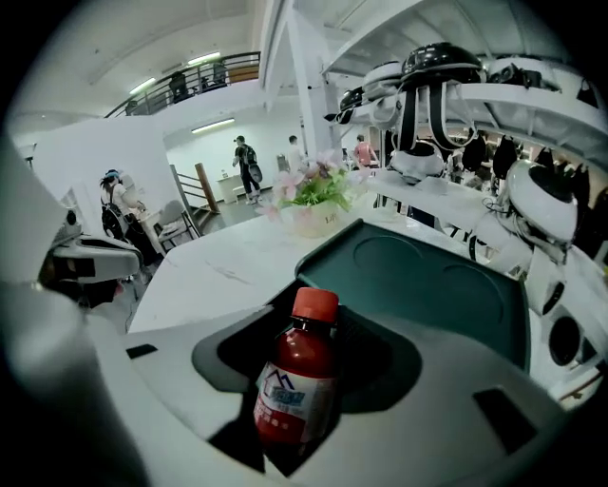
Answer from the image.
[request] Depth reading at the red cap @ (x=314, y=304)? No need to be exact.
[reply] From the look of it, the red cap @ (x=314, y=304) is 9 cm from the camera.
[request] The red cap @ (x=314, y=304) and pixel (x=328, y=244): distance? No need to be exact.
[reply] The real-world distance between the red cap @ (x=314, y=304) and pixel (x=328, y=244) is approximately 10 cm.
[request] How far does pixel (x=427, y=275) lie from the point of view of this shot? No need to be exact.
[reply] Pixel (x=427, y=275) appears at a camera distance of 12 cm.
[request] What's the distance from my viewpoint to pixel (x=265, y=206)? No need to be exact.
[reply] Pixel (x=265, y=206) has a depth from the camera of 29 cm.
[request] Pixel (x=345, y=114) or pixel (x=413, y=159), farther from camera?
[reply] As for pixel (x=345, y=114) and pixel (x=413, y=159), the farther away is pixel (x=345, y=114).
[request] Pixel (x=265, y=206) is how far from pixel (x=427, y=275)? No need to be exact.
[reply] A string stretched from pixel (x=427, y=275) to pixel (x=265, y=206) would measure 29 cm.
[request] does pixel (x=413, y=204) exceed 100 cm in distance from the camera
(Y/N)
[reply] N
